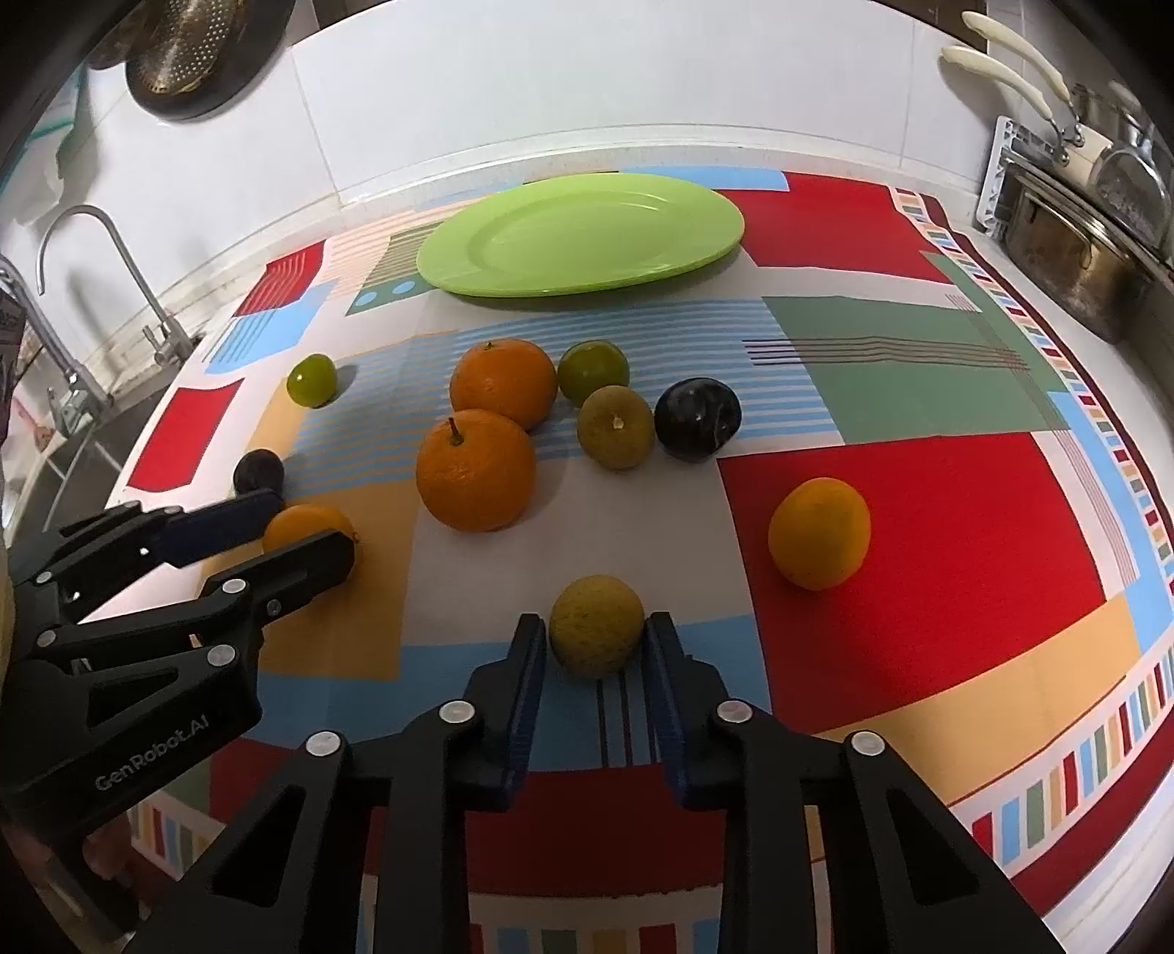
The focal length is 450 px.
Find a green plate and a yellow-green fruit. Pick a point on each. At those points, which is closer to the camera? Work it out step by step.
Green plate: pixel (601, 230), depth: about 26.8 cm
Yellow-green fruit: pixel (596, 617), depth: about 10.9 cm
Depths: 10.9 < 26.8
Closer: yellow-green fruit
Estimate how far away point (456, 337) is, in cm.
21.8
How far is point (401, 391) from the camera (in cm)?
19.9
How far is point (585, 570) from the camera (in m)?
0.140
